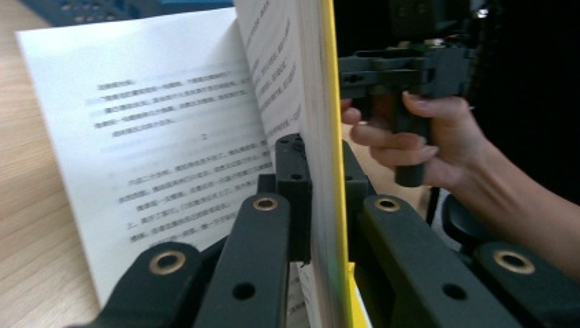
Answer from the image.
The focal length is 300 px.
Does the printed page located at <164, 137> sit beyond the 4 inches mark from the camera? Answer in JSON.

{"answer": true}

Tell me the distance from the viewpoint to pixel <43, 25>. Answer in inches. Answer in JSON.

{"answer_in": 11.2}

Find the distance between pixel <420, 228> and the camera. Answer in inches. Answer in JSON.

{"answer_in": 2.6}

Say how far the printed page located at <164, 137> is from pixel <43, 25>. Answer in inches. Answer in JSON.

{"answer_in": 9.1}

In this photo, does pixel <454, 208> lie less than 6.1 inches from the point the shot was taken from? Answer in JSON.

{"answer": false}

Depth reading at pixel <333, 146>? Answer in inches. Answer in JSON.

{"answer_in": 3.0}

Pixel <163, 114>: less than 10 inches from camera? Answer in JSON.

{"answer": true}

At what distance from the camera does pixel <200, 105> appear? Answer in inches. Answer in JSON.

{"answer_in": 7.3}

